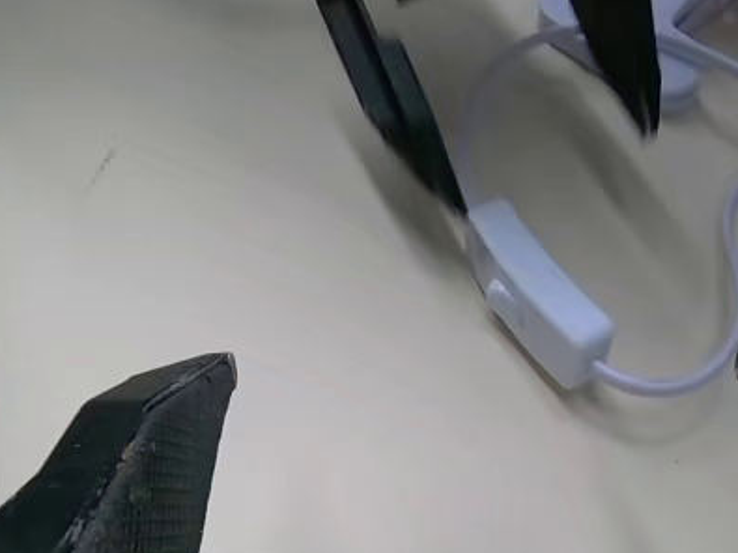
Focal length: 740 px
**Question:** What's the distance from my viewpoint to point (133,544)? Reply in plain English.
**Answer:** The distance between the camera and point (133,544) comes out to 6.9 centimetres.

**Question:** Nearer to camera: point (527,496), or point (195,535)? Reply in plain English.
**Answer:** Of the two, point (527,496) and point (195,535), the one nearest the camera is point (195,535).

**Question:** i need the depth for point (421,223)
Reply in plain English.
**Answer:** In camera coordinates, point (421,223) has a depth of 24.0 centimetres.

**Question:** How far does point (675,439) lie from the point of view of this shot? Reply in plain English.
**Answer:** From where the picture was taken, point (675,439) is about 20.5 centimetres away.

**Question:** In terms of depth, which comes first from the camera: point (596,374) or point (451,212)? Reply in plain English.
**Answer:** Looking at point (596,374) and point (451,212), what sits nearer the lens is point (596,374).

